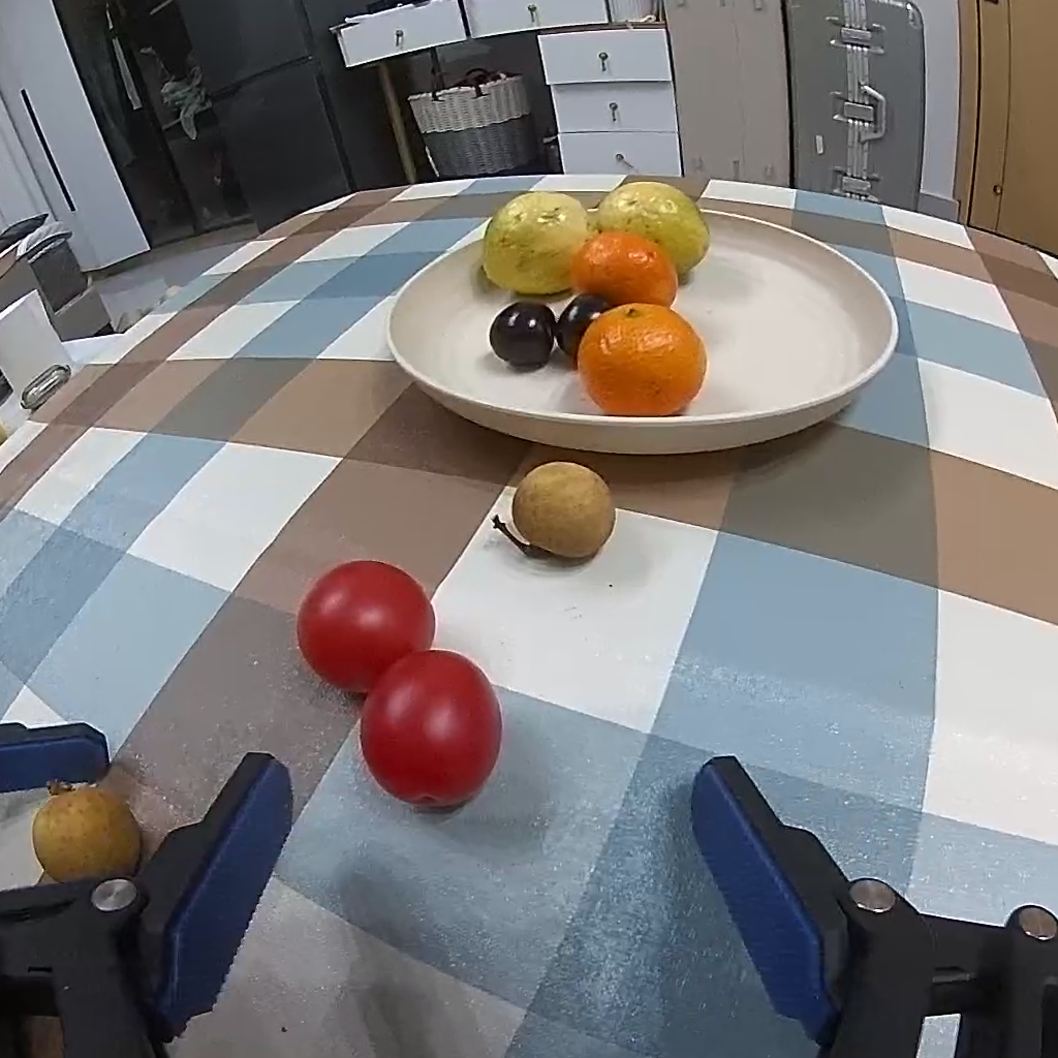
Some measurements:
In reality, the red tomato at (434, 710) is 27 mm wide.
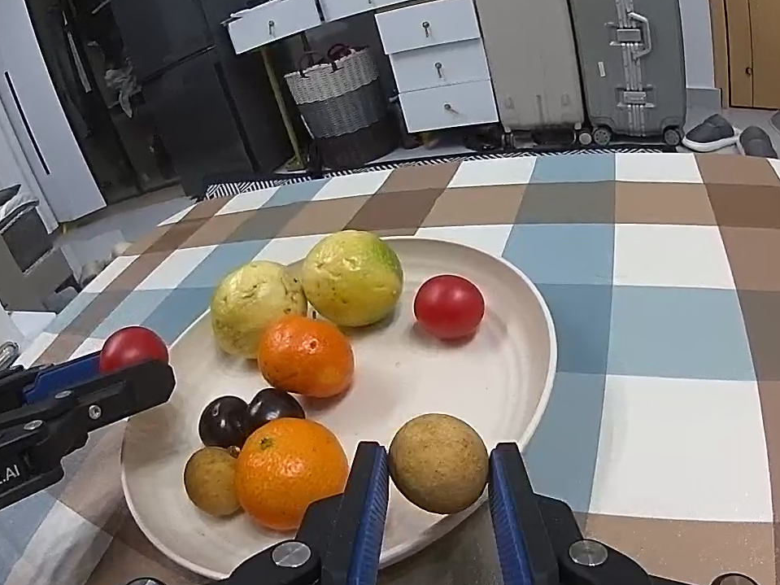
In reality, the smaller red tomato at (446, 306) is 31 mm wide.
